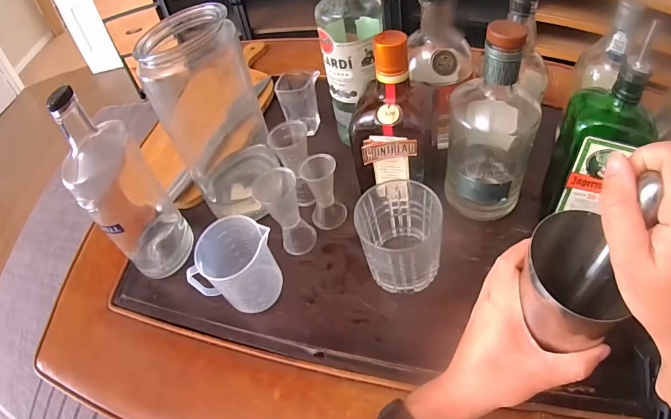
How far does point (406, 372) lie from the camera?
38.2 cm

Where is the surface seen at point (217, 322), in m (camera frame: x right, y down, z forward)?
(-0.141, 0.124, 0.458)

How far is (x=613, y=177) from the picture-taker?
183 mm

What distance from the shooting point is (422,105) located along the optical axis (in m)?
0.42

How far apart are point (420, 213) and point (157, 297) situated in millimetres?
345

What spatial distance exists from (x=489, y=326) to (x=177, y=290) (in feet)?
1.27

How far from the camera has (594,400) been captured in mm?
302

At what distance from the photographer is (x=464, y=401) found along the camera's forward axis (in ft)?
0.87

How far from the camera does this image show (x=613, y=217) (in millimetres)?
182

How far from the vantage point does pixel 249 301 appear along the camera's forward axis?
0.45 metres

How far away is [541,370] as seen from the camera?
0.25 m

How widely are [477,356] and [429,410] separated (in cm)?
5.6

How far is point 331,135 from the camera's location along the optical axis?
0.61 m

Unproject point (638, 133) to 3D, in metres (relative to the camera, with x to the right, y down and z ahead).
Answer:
(0.276, -0.087, 0.313)

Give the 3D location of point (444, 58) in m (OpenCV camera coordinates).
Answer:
(0.116, -0.178, 0.448)
